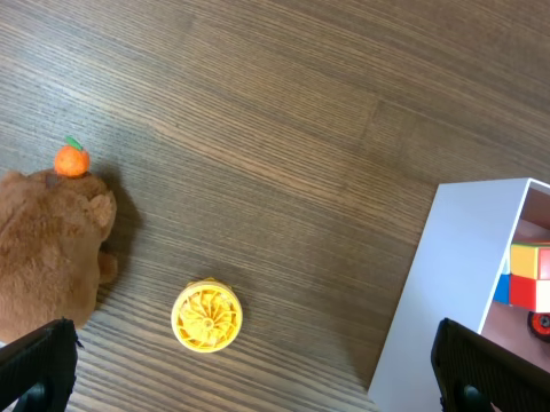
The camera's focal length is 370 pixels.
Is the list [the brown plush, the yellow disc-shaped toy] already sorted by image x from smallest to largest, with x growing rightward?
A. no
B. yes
B
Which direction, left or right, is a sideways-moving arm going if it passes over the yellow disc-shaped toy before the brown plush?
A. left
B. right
A
